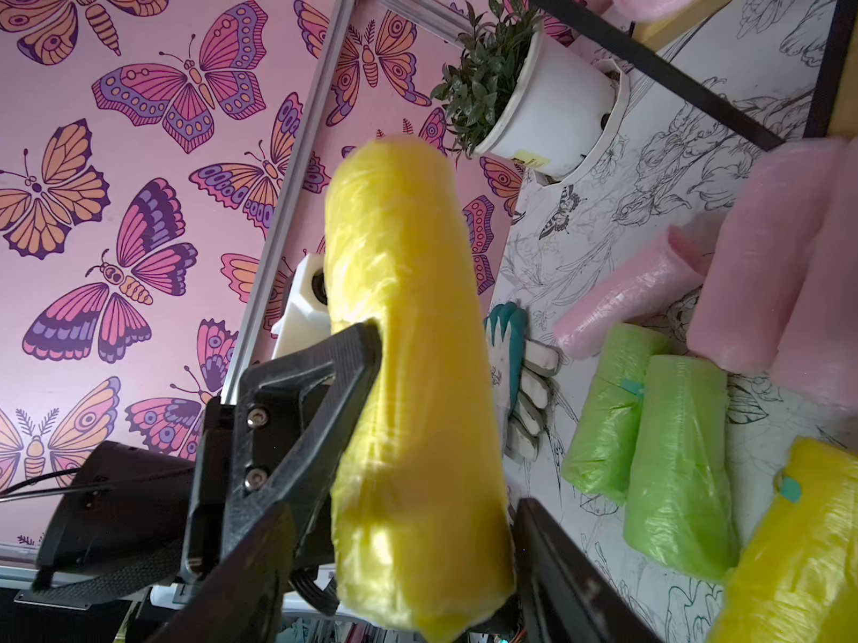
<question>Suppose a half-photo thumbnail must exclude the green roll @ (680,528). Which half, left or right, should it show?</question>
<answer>left</answer>
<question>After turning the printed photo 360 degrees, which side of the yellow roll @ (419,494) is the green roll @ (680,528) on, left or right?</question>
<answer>right</answer>
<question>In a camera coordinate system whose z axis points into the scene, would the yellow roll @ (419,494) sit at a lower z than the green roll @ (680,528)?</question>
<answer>yes</answer>
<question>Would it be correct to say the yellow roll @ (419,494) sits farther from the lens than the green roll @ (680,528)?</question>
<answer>no</answer>
